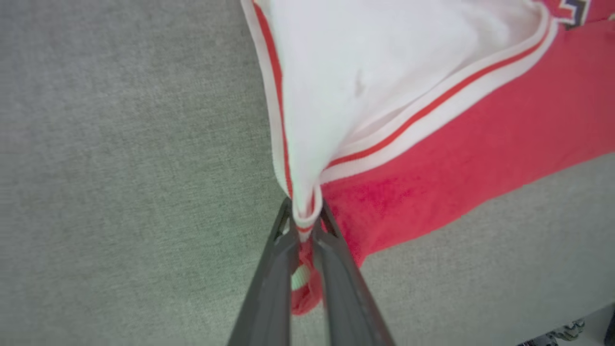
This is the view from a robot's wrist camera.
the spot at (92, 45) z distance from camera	10.4 cm
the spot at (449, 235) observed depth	13.2 cm
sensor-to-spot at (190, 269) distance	12.1 cm
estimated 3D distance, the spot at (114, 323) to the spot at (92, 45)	14.3 cm
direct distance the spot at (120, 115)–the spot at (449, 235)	18.3 cm
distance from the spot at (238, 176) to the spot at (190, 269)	5.6 cm
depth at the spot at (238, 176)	11.6 cm
